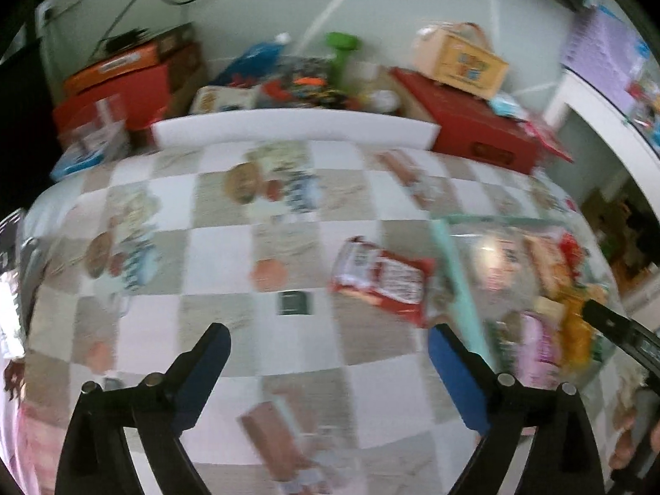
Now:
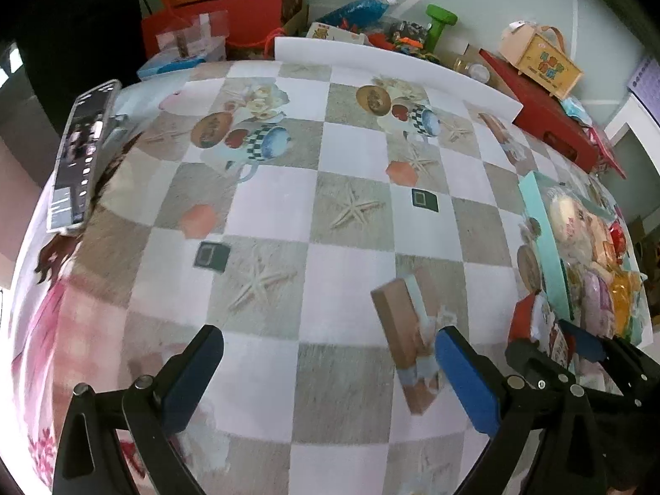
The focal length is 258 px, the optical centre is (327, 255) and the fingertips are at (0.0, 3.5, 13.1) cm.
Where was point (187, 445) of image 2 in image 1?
out of view
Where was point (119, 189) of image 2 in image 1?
[40, 330]
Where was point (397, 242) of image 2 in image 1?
[260, 364]
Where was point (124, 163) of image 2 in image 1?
[39, 302]
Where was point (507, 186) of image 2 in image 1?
[414, 242]
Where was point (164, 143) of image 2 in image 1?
[66, 275]
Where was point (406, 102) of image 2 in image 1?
[280, 173]
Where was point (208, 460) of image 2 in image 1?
out of view
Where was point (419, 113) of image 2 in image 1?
[297, 184]
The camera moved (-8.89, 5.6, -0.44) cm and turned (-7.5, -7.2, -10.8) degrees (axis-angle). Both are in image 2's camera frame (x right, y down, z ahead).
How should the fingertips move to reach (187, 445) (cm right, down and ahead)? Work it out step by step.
Same point in image 1: out of view, so can't triangulate
Depth by eye ≈ 11.4 cm
Right of the camera ≈ -9.1 cm
Down from the camera ≈ 12.4 cm
From the fingertips = (right, down, depth) − fingertips = (-9.1, 12.4, 11.4) − (0.0, 3.5, 13.1) = (-9.1, 8.9, -1.7) cm
Between the fingers? no
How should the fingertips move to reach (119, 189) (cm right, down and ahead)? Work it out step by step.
Same point in image 1: (40, 330)
Lens distortion: too large to triangulate
Depth by eye ≈ 15.2 cm
Right of the camera ≈ -16.8 cm
Down from the camera ≈ -5.3 cm
From the fingertips = (right, down, depth) − fingertips = (-16.8, -5.3, 15.2) − (0.0, 3.5, 13.1) = (-16.8, -8.8, 2.1) cm
Between the fingers? no
